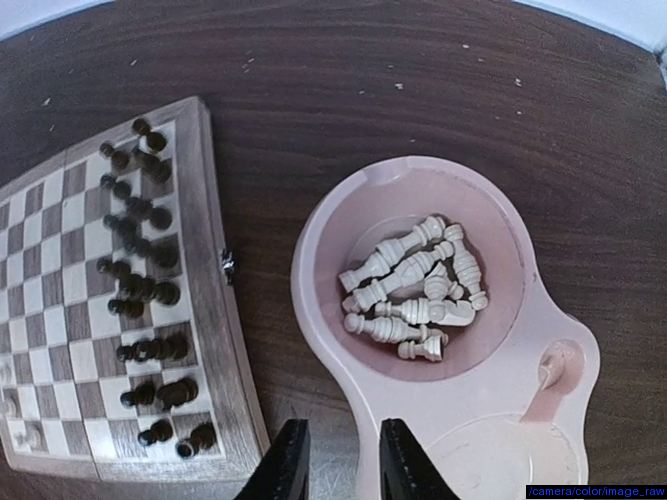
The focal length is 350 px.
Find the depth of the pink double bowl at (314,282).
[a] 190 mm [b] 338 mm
a
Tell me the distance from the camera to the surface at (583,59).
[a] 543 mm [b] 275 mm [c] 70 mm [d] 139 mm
b
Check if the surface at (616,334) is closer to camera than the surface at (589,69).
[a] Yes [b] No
a
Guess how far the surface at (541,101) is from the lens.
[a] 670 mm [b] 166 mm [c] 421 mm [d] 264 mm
d
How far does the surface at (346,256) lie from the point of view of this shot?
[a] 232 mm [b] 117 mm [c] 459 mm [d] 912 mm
a
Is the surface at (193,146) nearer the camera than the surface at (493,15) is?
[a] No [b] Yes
b
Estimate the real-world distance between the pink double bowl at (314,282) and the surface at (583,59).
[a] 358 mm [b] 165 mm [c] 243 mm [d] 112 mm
a
